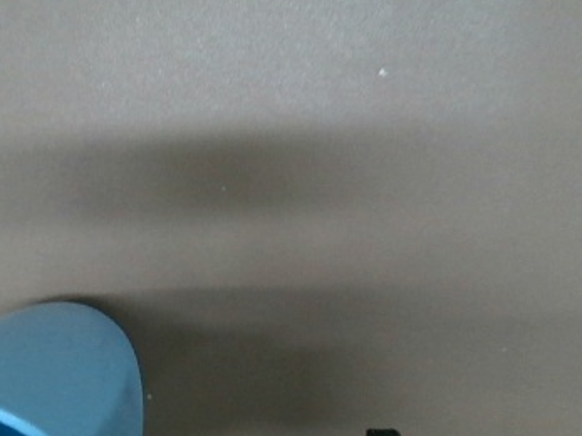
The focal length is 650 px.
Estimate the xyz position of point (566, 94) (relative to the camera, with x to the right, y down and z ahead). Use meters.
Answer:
(0.098, -0.045, 0.244)

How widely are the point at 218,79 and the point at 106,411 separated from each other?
0.12 m

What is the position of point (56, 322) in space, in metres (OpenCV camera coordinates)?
(-0.080, 0.036, 0.215)

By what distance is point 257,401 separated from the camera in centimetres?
26.1

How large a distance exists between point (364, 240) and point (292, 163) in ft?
0.13

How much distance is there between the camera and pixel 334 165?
242mm

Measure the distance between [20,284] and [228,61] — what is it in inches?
4.59

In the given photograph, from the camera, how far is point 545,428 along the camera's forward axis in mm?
271

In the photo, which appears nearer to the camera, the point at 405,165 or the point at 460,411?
the point at 405,165

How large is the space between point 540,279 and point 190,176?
138mm

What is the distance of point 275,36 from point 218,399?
5.59 inches

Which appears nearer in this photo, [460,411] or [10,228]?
[10,228]

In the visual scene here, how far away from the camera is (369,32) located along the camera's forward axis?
233mm

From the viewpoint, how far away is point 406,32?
235 mm

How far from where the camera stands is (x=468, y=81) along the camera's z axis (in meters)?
0.24

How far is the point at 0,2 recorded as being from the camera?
0.22 m

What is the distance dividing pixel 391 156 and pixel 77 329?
12.7 centimetres

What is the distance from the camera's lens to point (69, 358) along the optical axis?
0.624ft

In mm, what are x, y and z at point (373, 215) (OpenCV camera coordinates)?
(30, -1, 247)

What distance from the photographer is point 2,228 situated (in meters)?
0.24
